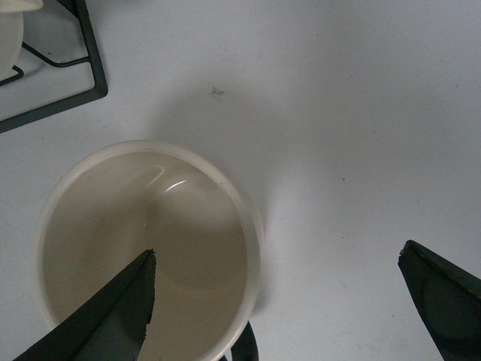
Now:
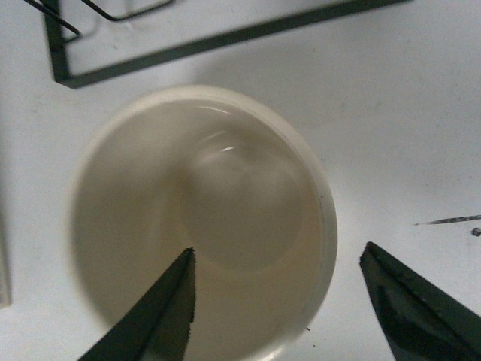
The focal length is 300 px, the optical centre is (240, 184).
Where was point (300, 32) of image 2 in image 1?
[38, 126]
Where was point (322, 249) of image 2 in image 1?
moved
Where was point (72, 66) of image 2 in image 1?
out of view
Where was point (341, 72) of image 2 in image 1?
[67, 154]
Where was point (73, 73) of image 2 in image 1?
out of view
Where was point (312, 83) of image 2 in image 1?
[48, 164]
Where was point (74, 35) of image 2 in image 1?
out of view
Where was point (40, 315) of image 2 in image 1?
out of view
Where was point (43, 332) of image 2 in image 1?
out of view
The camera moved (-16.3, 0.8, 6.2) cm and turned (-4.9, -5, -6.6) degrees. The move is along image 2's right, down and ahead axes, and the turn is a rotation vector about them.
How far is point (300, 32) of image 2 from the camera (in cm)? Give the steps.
Match in image 1: (38, 126)
Lens distortion: small
Without the rotation = (38, 126) rotated by (4.9, 5, 6.6) degrees = (79, 82)
Shift in x = 79 − 300 = -221 px
Pixels from centre = 79 − 240 = -161 px
Depth = (focal length × move right − pixels from centre × move ahead) ÷ shift = (300 × (-16.3) − (-161) × 6.2) ÷ (-221) = (-4890 − (-998.2)) ÷ (-221) = -3891.8 ÷ (-221) = 17.6 cm
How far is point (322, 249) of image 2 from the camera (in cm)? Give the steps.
Match in image 1: it moved, so can't triangulate
Estimated depth ≈ 8.7 cm
